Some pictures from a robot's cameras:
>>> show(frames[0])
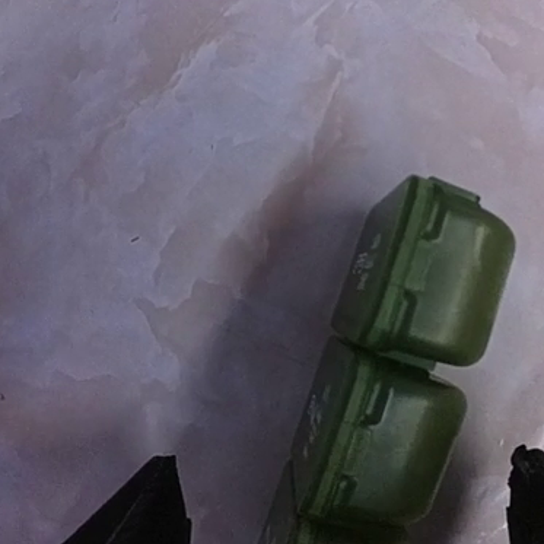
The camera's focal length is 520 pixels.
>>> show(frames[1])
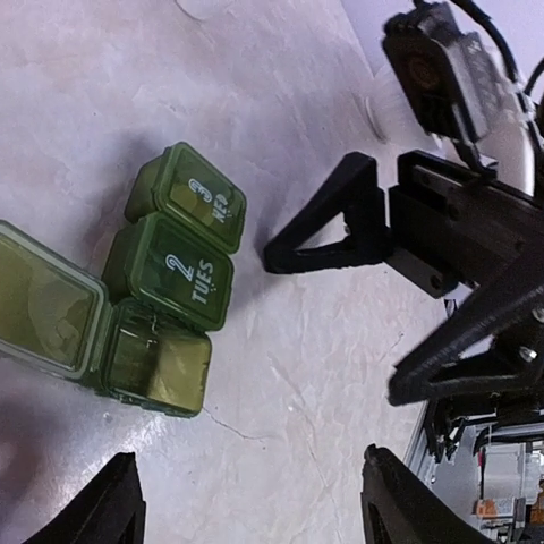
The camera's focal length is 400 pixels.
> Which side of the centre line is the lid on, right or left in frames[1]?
left
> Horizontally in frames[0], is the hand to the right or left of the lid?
left
